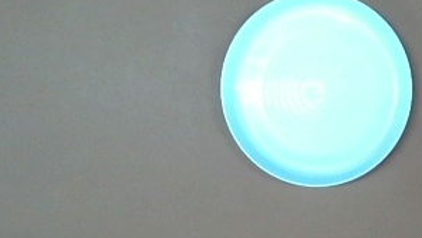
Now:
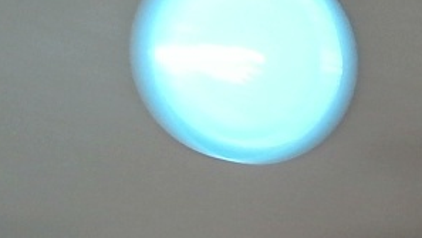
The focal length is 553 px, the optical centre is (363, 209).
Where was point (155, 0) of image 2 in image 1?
[234, 38]
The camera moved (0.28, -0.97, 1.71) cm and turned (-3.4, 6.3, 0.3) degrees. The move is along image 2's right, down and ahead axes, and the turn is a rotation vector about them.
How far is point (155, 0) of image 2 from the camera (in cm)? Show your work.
Same point in image 1: (234, 38)
Lens distortion: small
With the camera's turn undone = (234, 38) rotated by (3.4, -6.3, -0.3) degrees = (163, -4)
Shift in x = 163 − 155 = 8 px, too small to triangulate
Depth by eye ≈ 48.5 cm
